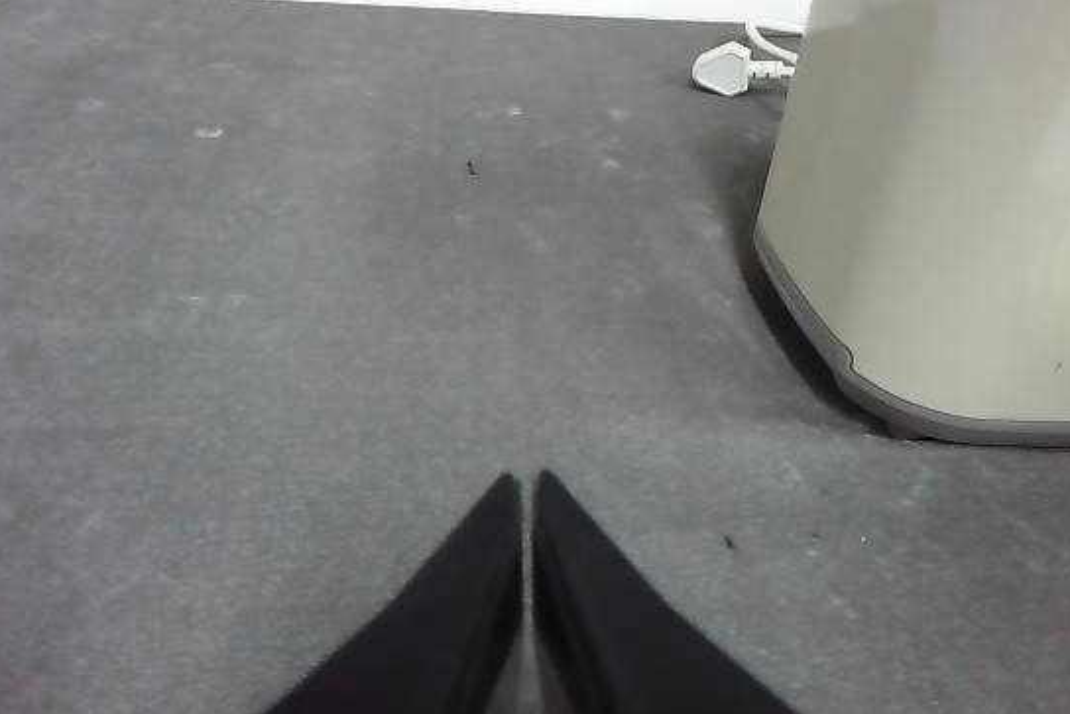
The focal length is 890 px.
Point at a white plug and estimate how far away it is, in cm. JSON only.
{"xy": [724, 69], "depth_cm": 59.8}
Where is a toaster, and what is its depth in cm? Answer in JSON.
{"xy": [949, 233], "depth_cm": 27.1}
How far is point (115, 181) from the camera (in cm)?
44.0
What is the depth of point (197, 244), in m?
0.398
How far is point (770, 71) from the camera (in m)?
0.593
